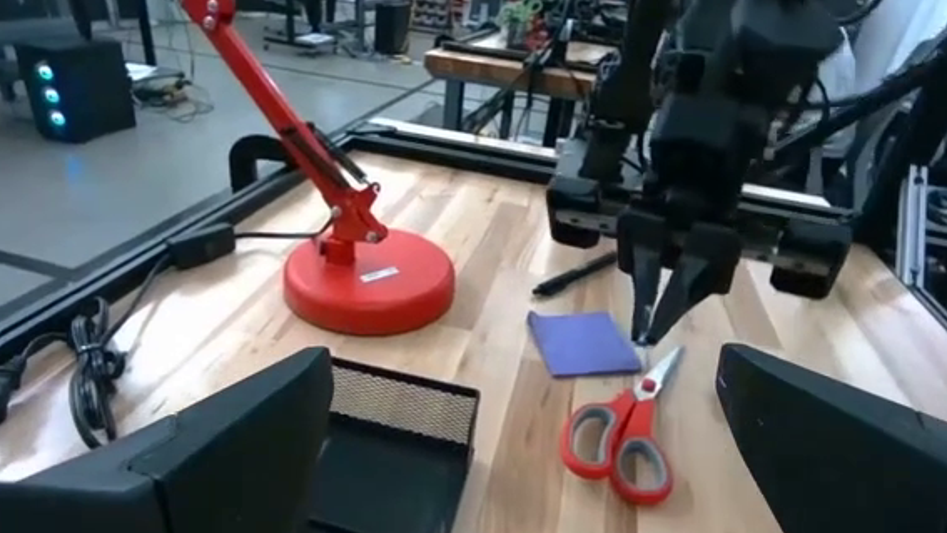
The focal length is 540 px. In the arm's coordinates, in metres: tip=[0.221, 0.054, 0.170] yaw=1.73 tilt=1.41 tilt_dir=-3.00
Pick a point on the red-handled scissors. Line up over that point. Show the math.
Red-handled scissors: pixel (622, 416)
Going straight down, the gripper lands: below the picture
Gap right in the picture: about 0.105 m
Gap up in the picture: about 0.195 m
Picture right, in the arm's axes = (cos(yaw), sin(yaw)) = (cos(1.73), sin(1.73)) = (-0.159, 0.987)
Picture up, in the arm's axes = (-sin(yaw), cos(yaw)) = (-0.987, -0.159)
Move = gap right * picture right + gap up * picture up = 0.105 * (-0.159, 0.987) + 0.195 * (-0.987, -0.159) = (-0.209, 0.073) m
Goal = tip + move = (0.221, 0.054) + (-0.209, 0.073) = (0.012, 0.127) m
Length of the move = sqrt((-0.209)^2 + 0.073^2) = 0.221 m
Lined up before moving (within 0.02 m)? 0.221 >= 0.02, so no
